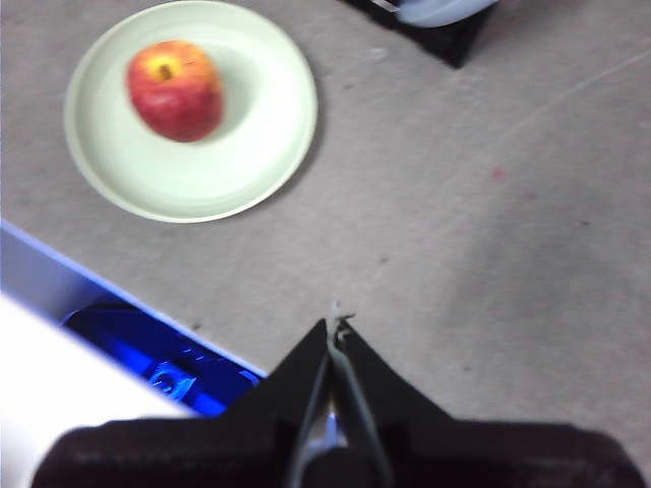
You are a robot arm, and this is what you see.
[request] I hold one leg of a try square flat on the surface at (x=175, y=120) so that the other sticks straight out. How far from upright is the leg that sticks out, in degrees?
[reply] 69 deg.
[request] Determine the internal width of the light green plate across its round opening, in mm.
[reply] 191 millimeters.
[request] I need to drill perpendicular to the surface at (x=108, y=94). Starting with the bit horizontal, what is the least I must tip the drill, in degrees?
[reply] 66 deg.
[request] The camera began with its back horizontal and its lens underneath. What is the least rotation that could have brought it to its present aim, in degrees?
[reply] 12 deg.
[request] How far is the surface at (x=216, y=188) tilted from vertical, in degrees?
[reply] 88 deg.
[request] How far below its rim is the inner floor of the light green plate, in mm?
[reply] 20 millimeters.
